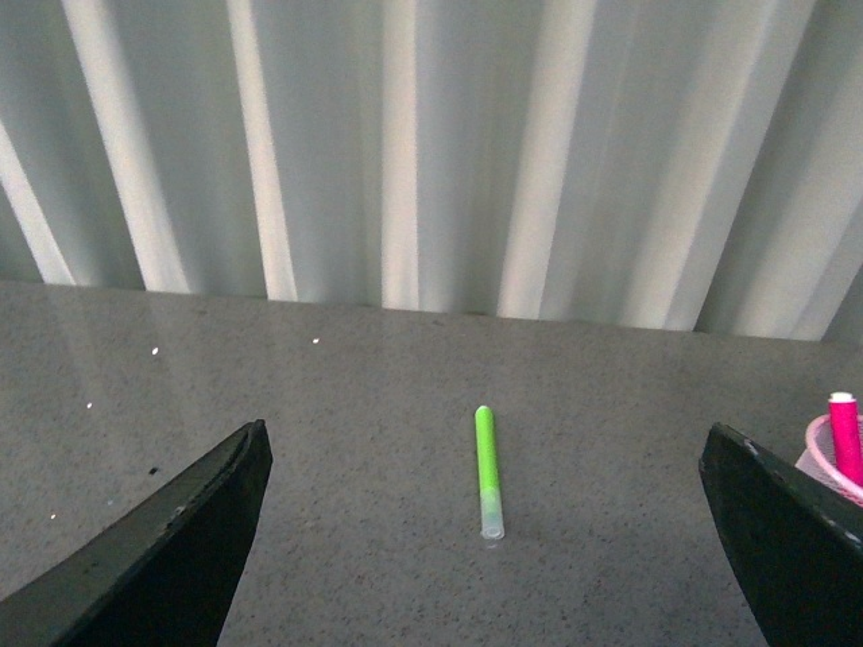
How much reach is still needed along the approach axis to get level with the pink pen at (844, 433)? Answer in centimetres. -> Approx. 21.0 centimetres.
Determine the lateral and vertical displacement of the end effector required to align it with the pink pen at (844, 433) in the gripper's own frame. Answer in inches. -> Move 11.1 inches right and 7.1 inches down.
